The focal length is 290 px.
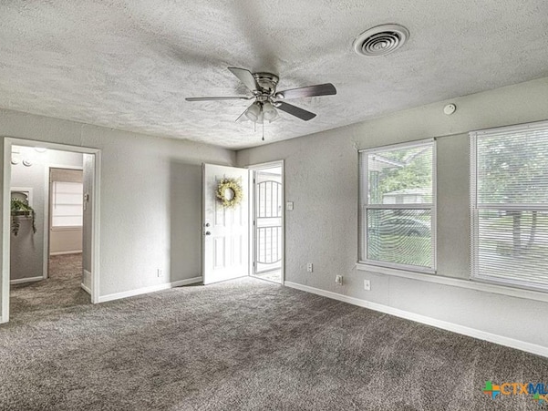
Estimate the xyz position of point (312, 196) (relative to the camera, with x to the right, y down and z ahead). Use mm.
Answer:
(577, -137, 4402)

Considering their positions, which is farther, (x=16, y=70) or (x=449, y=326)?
(x=449, y=326)

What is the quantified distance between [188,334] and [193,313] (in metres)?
0.62

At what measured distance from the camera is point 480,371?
2.28m

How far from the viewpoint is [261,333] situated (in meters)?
2.99

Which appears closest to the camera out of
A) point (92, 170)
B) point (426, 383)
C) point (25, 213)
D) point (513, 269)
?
point (426, 383)

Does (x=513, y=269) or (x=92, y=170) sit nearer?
(x=513, y=269)

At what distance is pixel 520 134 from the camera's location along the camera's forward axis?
2.64 metres

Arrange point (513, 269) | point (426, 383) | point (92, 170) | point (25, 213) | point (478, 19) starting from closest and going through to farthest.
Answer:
1. point (478, 19)
2. point (426, 383)
3. point (513, 269)
4. point (92, 170)
5. point (25, 213)

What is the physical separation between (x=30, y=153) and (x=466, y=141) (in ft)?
22.6

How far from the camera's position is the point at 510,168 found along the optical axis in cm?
268

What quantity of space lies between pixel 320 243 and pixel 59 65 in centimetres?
350

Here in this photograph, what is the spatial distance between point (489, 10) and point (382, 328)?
2.80 metres

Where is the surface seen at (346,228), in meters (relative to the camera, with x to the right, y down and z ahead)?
(0.98, 0.31, 3.97)

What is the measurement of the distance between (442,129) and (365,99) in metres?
0.89

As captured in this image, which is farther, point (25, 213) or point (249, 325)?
point (25, 213)

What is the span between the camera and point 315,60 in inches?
89.0

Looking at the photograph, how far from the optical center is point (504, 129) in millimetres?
2694

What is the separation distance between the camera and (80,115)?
11.7 feet

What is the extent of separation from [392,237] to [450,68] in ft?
6.28

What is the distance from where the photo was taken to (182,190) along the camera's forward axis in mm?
4917

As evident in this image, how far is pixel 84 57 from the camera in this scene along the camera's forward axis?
7.31 ft

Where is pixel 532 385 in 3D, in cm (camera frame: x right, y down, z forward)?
(187, 131, 210)
